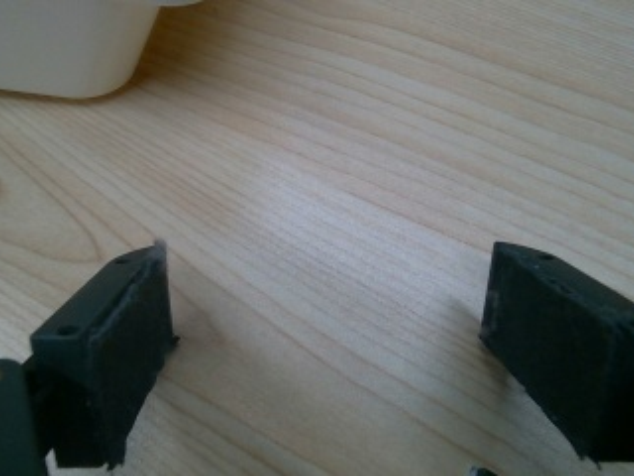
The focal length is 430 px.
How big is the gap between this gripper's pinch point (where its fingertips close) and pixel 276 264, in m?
0.01

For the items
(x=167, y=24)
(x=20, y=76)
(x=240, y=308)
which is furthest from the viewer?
(x=167, y=24)

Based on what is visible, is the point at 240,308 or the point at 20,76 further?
the point at 20,76

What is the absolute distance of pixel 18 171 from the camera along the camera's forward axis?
125 millimetres

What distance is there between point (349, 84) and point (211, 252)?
7.8 cm

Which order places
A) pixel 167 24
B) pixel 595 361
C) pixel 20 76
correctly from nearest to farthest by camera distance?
pixel 595 361 → pixel 20 76 → pixel 167 24

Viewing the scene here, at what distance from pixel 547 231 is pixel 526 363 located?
0.06 meters

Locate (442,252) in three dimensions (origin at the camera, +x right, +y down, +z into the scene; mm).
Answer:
(34, 4, 119)

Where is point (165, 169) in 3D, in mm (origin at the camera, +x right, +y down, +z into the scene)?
(-46, -21, 128)

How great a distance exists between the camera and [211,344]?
0.10 meters

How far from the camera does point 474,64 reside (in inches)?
6.22

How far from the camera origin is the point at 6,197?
0.394 feet

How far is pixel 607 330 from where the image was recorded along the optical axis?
0.206 feet

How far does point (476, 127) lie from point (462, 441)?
0.310 ft

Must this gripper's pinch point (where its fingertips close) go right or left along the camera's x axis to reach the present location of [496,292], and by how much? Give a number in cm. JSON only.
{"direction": "right", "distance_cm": 3.4}

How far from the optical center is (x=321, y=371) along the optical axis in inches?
4.00

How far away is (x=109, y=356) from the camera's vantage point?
2.45 inches

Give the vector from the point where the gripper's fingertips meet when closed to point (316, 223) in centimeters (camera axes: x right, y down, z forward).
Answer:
(-0.2, -1.1, 0.9)

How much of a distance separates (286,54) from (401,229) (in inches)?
3.17

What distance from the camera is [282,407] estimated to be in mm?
97

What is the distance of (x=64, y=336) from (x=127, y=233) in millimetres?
64

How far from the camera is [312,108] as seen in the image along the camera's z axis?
143mm

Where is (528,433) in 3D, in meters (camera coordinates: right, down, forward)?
(0.046, 0.043, 0.098)

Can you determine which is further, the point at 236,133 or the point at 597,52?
the point at 597,52

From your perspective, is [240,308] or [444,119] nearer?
[240,308]

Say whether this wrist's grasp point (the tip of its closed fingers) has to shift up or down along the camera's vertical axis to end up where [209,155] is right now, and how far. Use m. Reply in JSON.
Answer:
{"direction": "up", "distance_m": 0.032}
